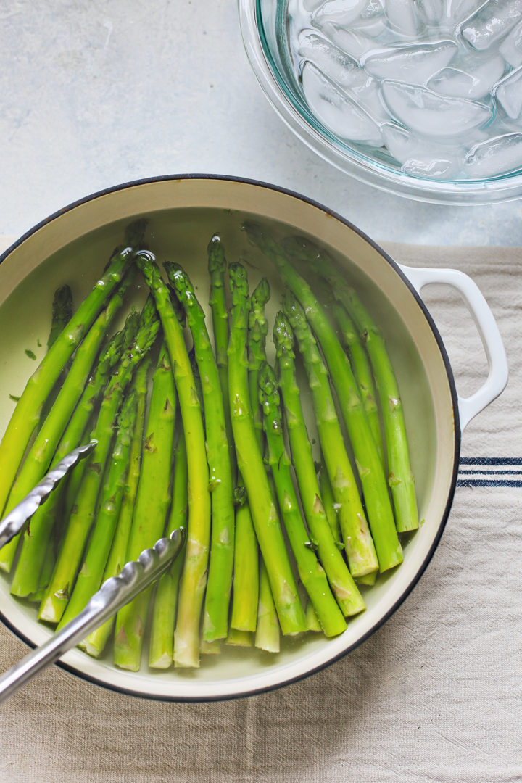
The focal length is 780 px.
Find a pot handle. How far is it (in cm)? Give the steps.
Pixel: (482, 328)
Opposite edges: (446, 270), (493, 399)
Apparent span = sqrt((493 - 446)^2 + (399 - 270)^2) = 137 px
Actual span ≈ 6.9 cm
Distance = focal length * actual span / apparent span = 780 * 6.9 / 137 = 39.3 cm
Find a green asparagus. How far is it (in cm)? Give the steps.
Pixel: (196, 475)
Opposite edges: (151, 255), (199, 663)
Apparent span = sqrt((199 - 151)^2 + (663 - 255)^2) = 411 px
Actual span ≈ 21.6 cm
Distance = focal length * actual span / apparent span = 780 * 21.6 / 411 = 41.0 cm
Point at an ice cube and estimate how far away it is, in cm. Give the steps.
Pixel: (433, 110)
Opposite edges: (383, 97), (485, 123)
Apparent span = sqrt((485 - 383)^2 + (123 - 97)^2) = 105 px
Actual span ≈ 5.5 cm
Distance = focal length * actual span / apparent span = 780 * 5.5 / 105 = 40.9 cm
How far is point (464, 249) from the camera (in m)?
0.445
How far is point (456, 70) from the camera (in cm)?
40.9
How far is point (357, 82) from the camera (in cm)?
41.9
